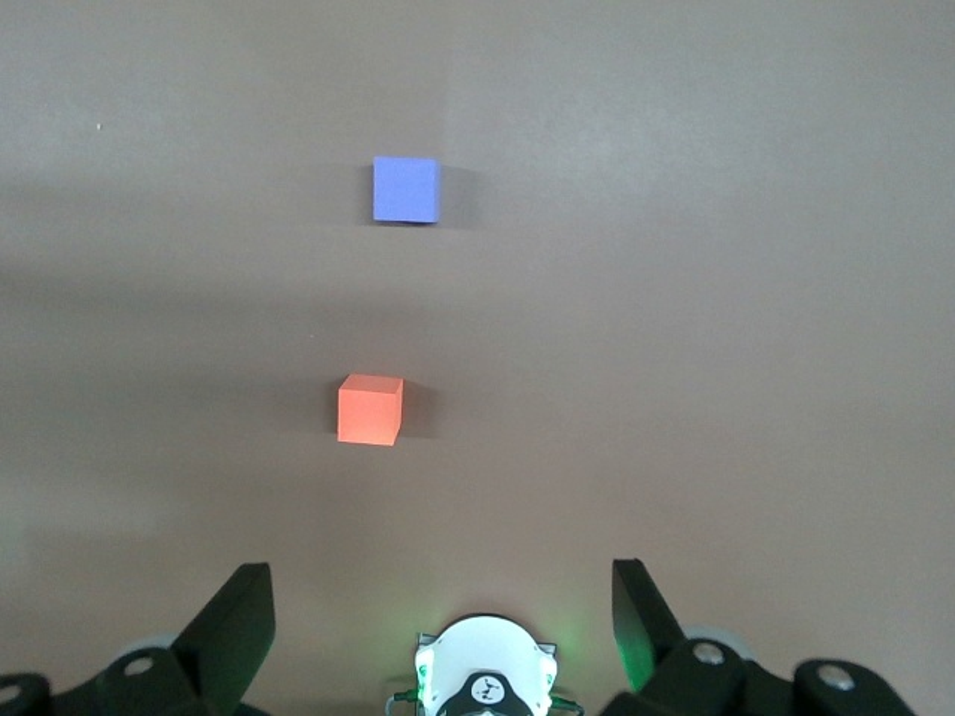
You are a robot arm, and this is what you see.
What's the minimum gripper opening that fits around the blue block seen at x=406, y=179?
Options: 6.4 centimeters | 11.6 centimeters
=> 6.4 centimeters
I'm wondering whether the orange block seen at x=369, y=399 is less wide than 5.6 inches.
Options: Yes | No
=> Yes
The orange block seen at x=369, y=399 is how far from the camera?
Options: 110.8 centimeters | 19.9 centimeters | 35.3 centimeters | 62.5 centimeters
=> 62.5 centimeters
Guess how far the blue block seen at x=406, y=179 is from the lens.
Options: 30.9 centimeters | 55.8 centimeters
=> 55.8 centimeters
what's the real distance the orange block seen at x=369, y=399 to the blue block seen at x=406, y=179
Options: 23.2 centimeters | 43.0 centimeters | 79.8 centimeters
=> 23.2 centimeters
